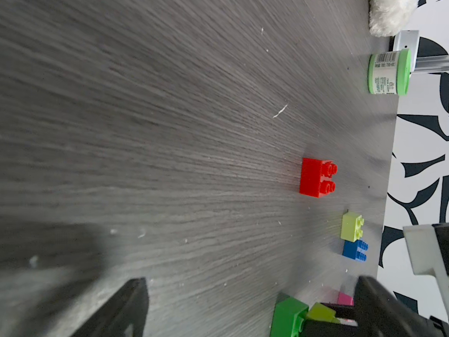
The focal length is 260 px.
Compared with the jaws, the red brick at (313, 177) is off to the right.
The distance from the camera to the blue brick at (354, 251) is three hundred eighty-three millimetres.
The lateral correction needed for the blue brick at (354, 251) is to the right.
Counting only the direction the gripper points, the loose yellow-green brick at (351, 225) is ahead of the jaw tips by two hundred sixteen millimetres.
To bring the tool in line with the loose yellow-green brick at (351, 225), nudge it right.
